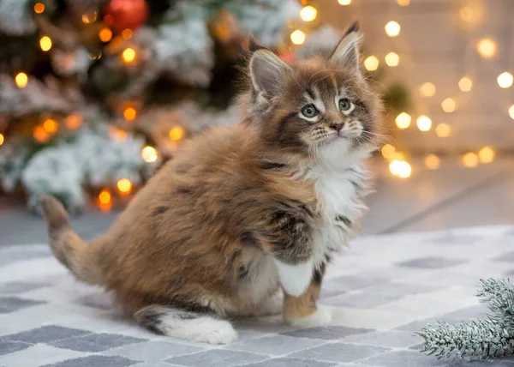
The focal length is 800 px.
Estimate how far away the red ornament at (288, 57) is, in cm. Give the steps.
Opposite edges: (279, 57), (295, 57)
Real size ≈ 3.8 cm
Size in pixels = 295 − 279 = 16 px
Distance = focal length × real size ÷ size in pixels = 800 × 3.8 ÷ 16 = 190.0 cm
